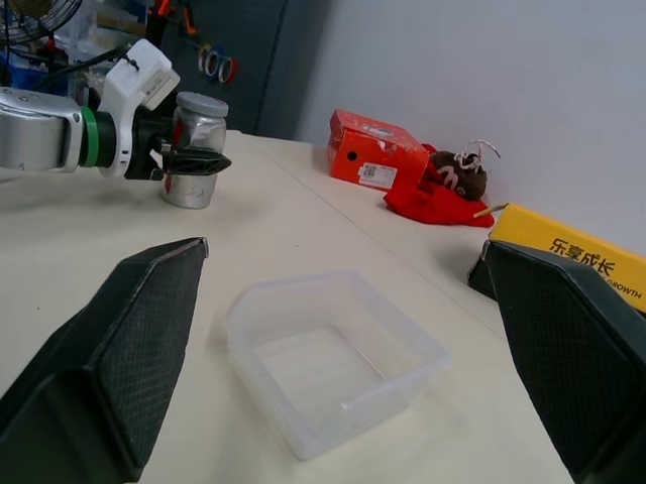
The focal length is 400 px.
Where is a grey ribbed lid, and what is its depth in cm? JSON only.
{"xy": [198, 103], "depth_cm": 38.3}
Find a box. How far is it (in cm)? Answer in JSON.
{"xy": [373, 153], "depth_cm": 68.6}
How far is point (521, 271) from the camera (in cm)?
8.3
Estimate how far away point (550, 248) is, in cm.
41.2
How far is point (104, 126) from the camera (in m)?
0.33
